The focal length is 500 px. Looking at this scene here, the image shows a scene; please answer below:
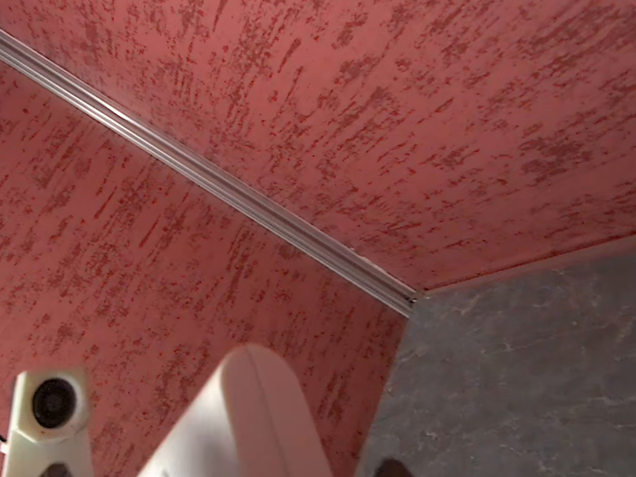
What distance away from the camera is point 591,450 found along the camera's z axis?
0.49 meters

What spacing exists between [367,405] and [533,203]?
0.44 meters

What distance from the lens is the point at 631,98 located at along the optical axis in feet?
1.50

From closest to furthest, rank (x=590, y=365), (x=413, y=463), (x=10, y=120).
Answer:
(x=590, y=365)
(x=413, y=463)
(x=10, y=120)

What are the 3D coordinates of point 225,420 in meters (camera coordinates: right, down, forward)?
(-0.017, 0.029, 0.087)

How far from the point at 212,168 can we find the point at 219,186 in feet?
0.10

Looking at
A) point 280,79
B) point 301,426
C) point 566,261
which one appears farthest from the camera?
point 566,261

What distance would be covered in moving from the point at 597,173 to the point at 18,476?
1.771 feet

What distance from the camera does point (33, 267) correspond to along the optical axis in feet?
2.37

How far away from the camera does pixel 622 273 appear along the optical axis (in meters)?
0.56

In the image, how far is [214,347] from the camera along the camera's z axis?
0.81m

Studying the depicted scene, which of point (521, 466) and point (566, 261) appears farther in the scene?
point (566, 261)

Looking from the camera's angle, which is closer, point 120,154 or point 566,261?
point 566,261

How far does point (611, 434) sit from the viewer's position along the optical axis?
0.49 meters

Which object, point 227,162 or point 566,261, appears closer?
point 566,261

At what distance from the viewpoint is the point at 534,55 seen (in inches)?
17.62

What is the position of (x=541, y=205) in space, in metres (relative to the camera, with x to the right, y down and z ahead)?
(0.236, -0.037, 0.617)

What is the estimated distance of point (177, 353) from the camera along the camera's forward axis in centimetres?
78.7

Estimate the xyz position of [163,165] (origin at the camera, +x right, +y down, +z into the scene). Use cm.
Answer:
(-27.7, -12.1, 84.5)

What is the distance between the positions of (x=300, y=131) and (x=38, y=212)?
1.457 ft

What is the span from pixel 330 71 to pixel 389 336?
527 millimetres

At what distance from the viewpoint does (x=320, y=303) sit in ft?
2.97

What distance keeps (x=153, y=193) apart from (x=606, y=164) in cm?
62.2
